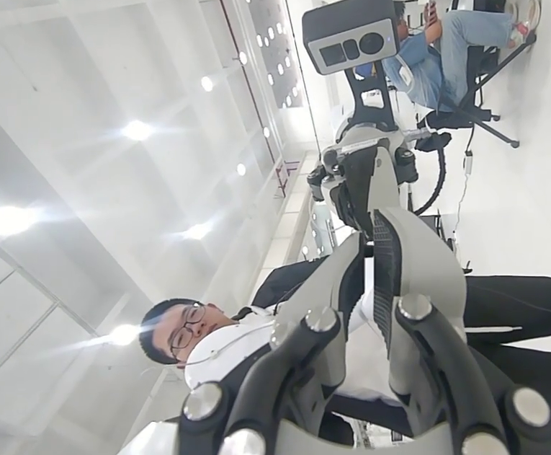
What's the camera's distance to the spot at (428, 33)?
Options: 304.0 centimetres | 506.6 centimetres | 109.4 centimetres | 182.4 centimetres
182.4 centimetres
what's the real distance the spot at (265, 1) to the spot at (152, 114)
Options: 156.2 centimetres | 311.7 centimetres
311.7 centimetres
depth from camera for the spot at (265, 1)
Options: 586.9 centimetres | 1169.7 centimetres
586.9 centimetres
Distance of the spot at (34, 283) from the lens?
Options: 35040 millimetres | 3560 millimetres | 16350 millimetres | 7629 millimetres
3560 millimetres
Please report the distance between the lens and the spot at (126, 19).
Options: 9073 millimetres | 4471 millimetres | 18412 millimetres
4471 millimetres
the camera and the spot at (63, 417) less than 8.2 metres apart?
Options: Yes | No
Yes
